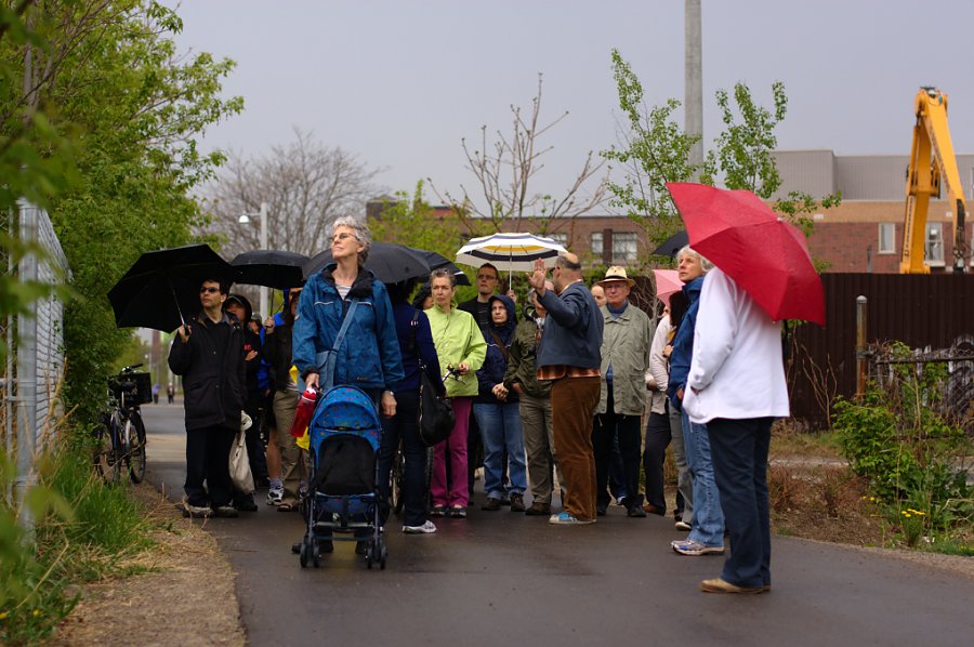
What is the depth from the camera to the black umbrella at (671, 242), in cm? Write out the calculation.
Opposite edges: (655, 255), (685, 231)
Real span across the line of sight ~ 33.1 cm
Span in the image = sqrt((685 - 655)**2 + (255 - 231)**2) = 38 px
Focal length ~ 1290 px
Distance from the camera = focal length * real span / span in the image = 1290 * 33.1 / 38 = 1123.7 cm
